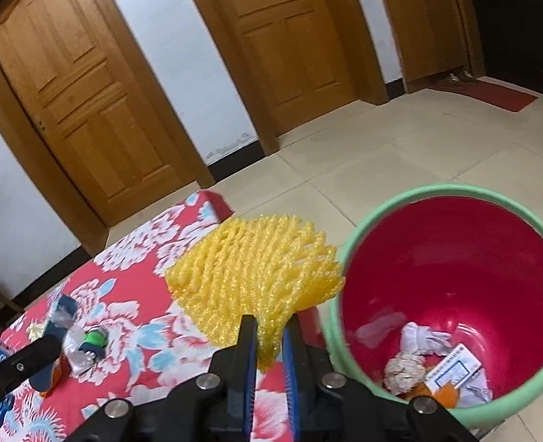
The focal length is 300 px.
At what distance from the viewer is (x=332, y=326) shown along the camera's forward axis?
25.1 cm

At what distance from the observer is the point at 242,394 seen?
0.07m

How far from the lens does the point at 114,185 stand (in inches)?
73.69

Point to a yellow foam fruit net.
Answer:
[257, 284]

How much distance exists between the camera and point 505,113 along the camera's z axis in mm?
1334

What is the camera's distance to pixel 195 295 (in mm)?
132

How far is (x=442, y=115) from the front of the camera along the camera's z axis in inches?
59.97

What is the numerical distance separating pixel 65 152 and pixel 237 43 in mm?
1327

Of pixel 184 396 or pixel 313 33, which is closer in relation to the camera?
pixel 184 396

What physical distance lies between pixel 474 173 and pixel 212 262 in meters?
1.32

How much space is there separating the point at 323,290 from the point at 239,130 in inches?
68.13

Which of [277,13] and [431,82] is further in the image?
[431,82]

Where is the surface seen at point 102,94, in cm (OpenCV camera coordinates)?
(-104.1, -81.1, 154.4)

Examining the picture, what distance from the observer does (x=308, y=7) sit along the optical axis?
65.23 inches

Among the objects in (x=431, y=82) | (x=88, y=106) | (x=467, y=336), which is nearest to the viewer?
(x=467, y=336)

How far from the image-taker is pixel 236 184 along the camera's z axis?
1734mm

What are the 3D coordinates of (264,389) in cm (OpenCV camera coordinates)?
(-0.5, 11.9, 19.0)

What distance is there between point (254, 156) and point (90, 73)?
1.19m
